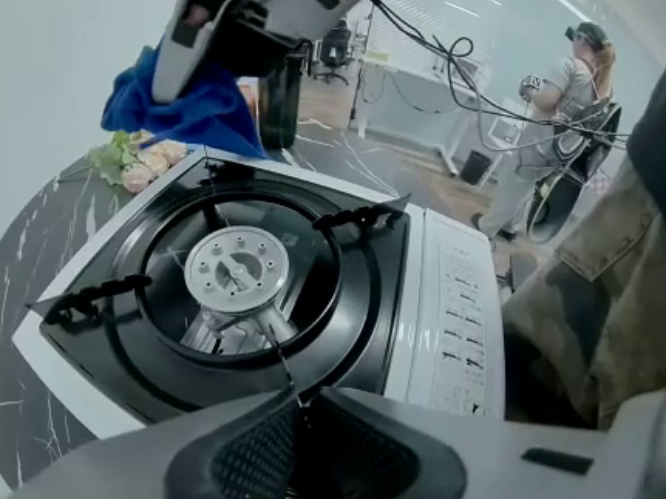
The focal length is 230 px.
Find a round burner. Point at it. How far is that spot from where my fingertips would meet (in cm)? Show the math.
Where the fingertips would meet: at (318, 378), depth ≈ 11.0 cm
Round burner: at (237, 275), depth ≈ 15.0 cm
Ahead = object depth − fingertip depth = 15.0 − 11.0 = 4.0 cm
Right of the fingertips ≈ -5.1 cm
Down from the fingertips ≈ -5.0 cm
Total distance = √(ahead² + right² + down²) = √(4.0² + (-5.1)² + (-5.0)²) = 8.2 cm
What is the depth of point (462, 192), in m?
1.86
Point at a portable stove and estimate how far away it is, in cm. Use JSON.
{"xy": [447, 295], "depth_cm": 14.6}
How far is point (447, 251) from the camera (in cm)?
17.2
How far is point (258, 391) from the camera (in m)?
0.11
